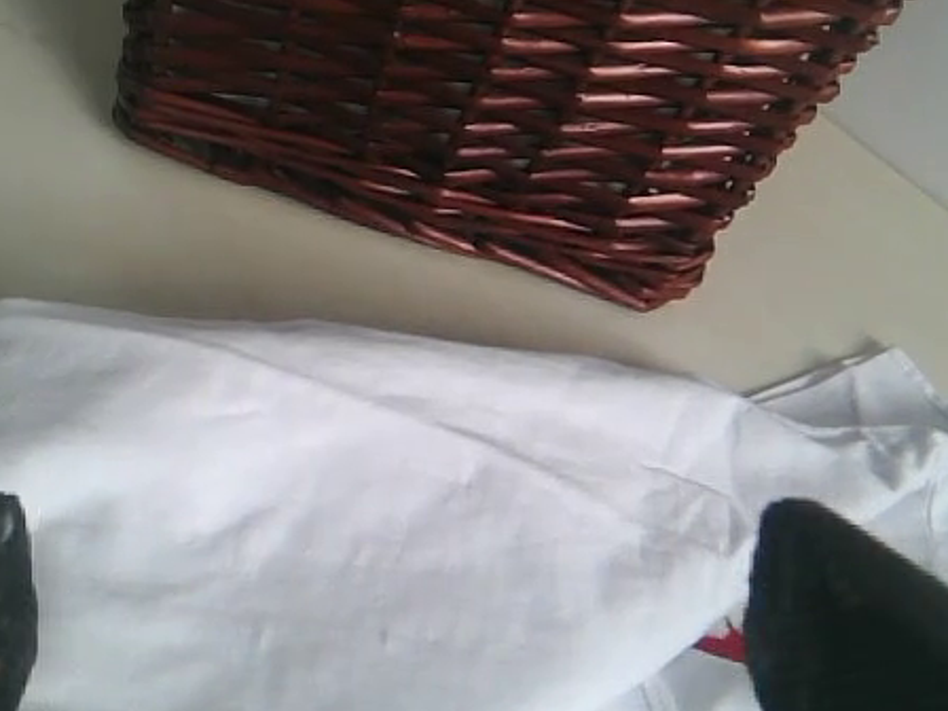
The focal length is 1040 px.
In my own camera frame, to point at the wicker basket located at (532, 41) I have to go up.
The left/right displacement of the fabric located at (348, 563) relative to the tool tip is 1 cm to the left.
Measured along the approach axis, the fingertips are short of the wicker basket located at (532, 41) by 26 cm.
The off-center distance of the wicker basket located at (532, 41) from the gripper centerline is 5 cm to the right.
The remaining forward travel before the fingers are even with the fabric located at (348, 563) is 16 cm.
